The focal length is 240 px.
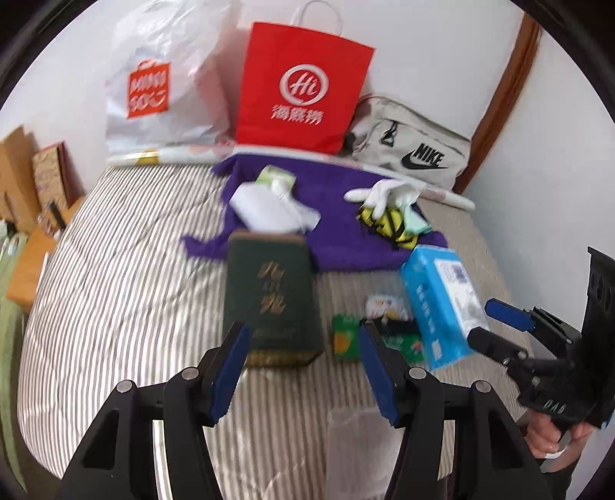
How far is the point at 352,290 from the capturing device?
292 mm

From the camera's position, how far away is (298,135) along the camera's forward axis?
1.398 ft

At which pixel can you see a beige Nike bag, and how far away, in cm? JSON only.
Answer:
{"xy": [411, 142], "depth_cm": 43.0}

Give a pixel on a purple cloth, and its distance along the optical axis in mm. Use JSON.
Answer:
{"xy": [338, 200], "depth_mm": 388}

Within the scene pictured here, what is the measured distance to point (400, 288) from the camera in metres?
0.314

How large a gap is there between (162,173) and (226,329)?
33.6 centimetres

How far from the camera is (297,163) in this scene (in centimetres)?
38.3

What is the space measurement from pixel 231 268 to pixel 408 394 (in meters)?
0.169

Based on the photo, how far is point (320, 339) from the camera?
181 mm

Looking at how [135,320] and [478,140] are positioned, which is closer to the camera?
[135,320]

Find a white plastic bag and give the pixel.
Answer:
(161, 84)

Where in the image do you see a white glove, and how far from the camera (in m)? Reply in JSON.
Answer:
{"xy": [380, 194], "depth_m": 0.328}

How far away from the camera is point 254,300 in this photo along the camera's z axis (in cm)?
18.3

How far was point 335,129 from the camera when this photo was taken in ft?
1.398

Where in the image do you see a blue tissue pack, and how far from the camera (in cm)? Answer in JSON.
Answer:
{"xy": [441, 300], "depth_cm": 24.2}

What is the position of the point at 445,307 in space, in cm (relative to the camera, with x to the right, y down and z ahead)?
(16.4, 4.7, 23.6)

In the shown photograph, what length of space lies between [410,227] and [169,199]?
0.367m

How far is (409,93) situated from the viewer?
45.2 cm

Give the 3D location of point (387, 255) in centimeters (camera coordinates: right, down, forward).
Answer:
(11.0, -1.5, 29.5)

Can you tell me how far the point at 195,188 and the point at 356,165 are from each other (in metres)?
0.301

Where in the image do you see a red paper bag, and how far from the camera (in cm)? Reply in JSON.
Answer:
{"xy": [303, 89], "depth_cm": 34.4}

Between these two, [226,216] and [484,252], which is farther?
[484,252]
